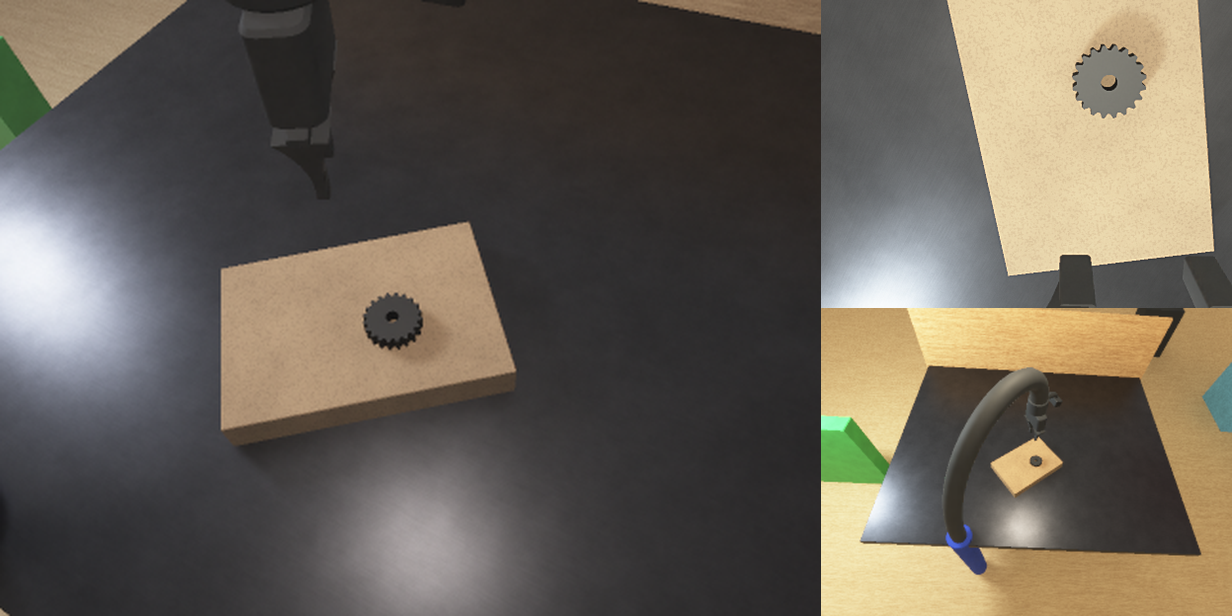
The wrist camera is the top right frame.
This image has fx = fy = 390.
Distance the end effector must still advance to draw even with the gear seen at column 1113, row 93? Approx. 16.8 centimetres.
Which way, up or down in the wrist camera picture, should the jaws move so they point straight at the gear seen at column 1113, row 93? Up.
